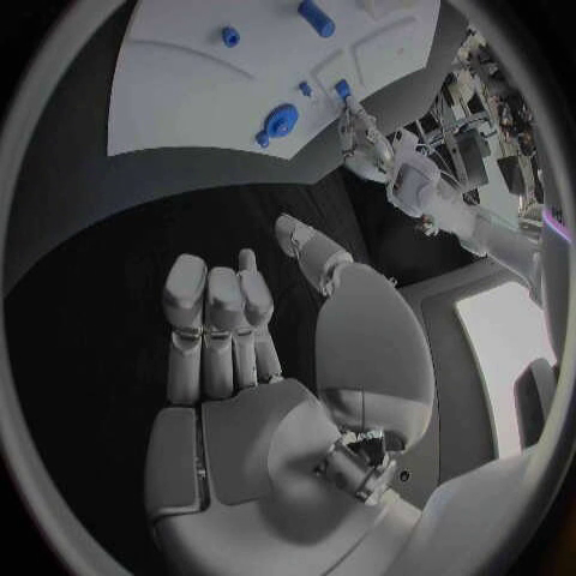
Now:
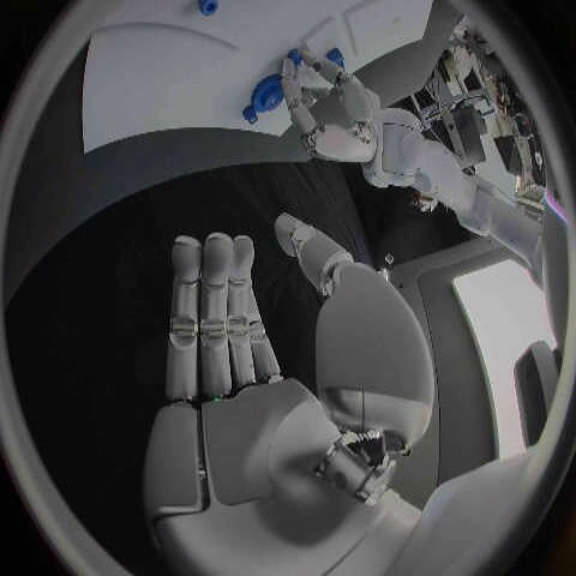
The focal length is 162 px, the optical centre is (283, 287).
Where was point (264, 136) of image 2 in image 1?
[275, 159]
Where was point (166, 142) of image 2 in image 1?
[184, 157]
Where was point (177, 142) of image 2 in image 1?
[194, 158]
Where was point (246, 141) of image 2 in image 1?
[257, 162]
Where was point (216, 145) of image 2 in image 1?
[229, 165]
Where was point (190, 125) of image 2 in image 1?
[207, 144]
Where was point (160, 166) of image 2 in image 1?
[176, 178]
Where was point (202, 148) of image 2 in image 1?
[216, 166]
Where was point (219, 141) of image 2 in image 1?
[232, 161]
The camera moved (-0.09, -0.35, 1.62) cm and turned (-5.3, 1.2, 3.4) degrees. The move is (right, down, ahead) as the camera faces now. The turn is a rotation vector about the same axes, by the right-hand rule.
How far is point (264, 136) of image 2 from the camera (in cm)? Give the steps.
In image 1: (275, 159)
Lens distortion: too large to triangulate
Estimated depth ~ 31.8 cm
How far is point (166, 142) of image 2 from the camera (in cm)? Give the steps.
In image 1: (184, 157)
Lens distortion: too large to triangulate
Estimated depth ~ 15.6 cm
